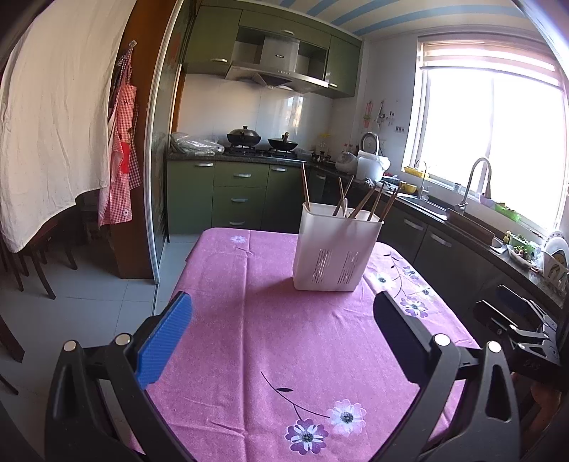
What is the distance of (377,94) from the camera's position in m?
1.723

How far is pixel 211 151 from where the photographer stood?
171.7 centimetres

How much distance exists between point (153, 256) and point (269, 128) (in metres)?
1.752

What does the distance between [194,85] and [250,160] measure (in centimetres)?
107.4

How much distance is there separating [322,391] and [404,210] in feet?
3.485

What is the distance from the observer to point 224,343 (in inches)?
10.78

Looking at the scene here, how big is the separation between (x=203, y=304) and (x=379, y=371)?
299 millimetres

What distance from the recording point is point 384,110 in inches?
66.48

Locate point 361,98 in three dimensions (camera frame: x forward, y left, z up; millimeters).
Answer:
(1906, -845, 1441)

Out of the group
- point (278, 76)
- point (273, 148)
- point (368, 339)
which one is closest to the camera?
point (368, 339)

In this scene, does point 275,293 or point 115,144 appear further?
point 115,144

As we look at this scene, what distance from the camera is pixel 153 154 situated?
45.67 inches

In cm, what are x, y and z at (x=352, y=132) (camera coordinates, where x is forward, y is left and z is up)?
(204.5, -74.1, 105.5)

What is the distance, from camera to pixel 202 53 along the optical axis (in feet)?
4.315

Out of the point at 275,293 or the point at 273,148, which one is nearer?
the point at 275,293

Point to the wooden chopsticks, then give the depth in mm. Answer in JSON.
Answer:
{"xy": [362, 204], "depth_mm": 346}

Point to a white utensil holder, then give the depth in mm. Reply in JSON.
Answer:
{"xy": [336, 251], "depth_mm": 376}

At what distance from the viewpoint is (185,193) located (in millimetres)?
1698

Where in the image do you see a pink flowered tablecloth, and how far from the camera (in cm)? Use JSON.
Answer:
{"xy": [285, 341], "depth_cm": 29.5}

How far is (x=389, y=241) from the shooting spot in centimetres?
114.6
